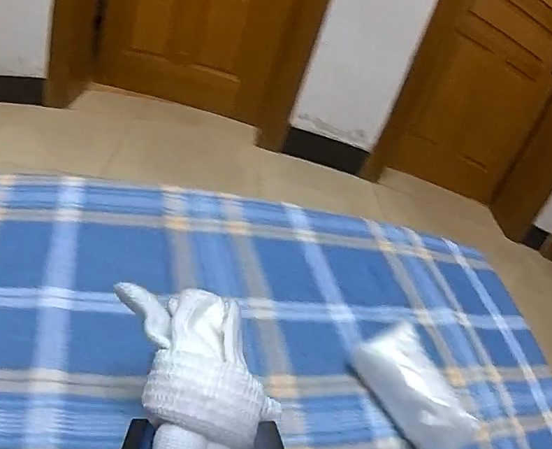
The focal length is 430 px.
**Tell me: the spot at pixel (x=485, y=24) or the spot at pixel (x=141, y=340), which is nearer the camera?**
spot at pixel (x=141, y=340)

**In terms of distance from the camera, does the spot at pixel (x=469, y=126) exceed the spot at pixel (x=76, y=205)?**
Yes.

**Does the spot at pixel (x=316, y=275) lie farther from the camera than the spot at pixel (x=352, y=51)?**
No.

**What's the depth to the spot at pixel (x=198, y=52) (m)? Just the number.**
1.75

